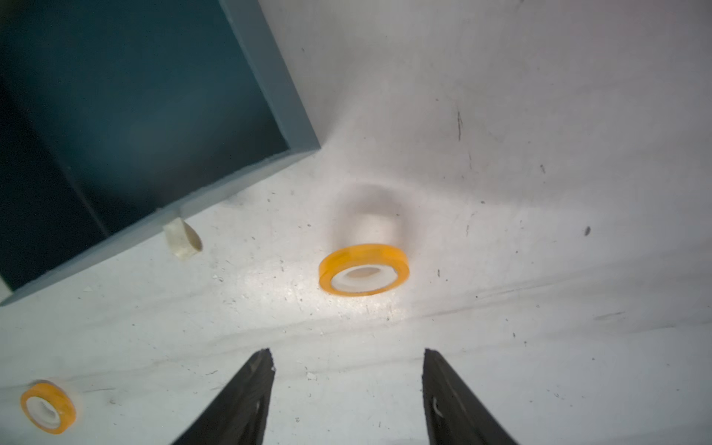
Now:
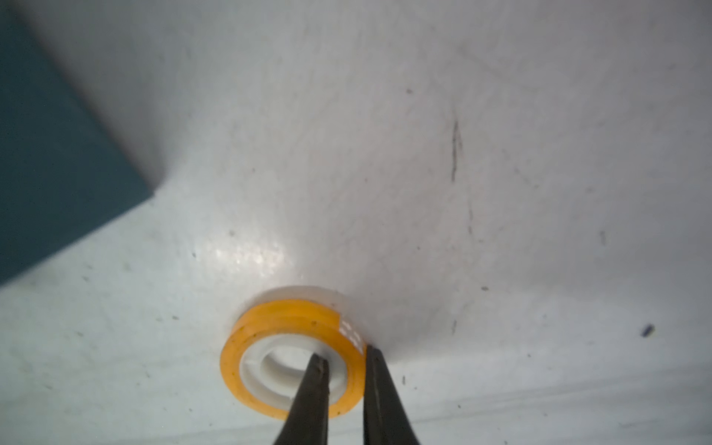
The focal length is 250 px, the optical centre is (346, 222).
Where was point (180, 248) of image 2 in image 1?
[322, 180]
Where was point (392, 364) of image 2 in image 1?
[430, 259]
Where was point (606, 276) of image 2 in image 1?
[551, 192]
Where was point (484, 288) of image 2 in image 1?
[482, 202]
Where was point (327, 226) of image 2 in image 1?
[397, 166]
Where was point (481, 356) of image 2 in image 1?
[487, 253]
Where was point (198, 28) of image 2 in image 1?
[351, 78]
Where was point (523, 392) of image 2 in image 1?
[519, 284]
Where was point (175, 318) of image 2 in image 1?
[309, 226]
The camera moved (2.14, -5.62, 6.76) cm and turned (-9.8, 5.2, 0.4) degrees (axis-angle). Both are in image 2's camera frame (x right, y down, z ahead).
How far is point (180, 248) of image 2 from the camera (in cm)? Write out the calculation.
In image 1: (322, 180)
Lens distortion: small
Without the rotation = (322, 180) rotated by (9.8, -5.2, -0.4) degrees = (297, 134)
Disparity in x = 297 - 180 = 117 px
Pixels from centre = 297 - 346 = -49 px
Depth = (focal length × move right - pixels from centre × move ahead) / disparity = (250 × 2.14 - (-49) × 6.76) / 117 = (535 - (-331.24)) / 117 = 866.24 / 117 = 7.4 cm
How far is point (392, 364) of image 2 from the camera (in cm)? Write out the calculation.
In image 1: (430, 259)
Lens distortion: small, but non-square pixels can throw off triangulation
Depth ≈ 9.5 cm
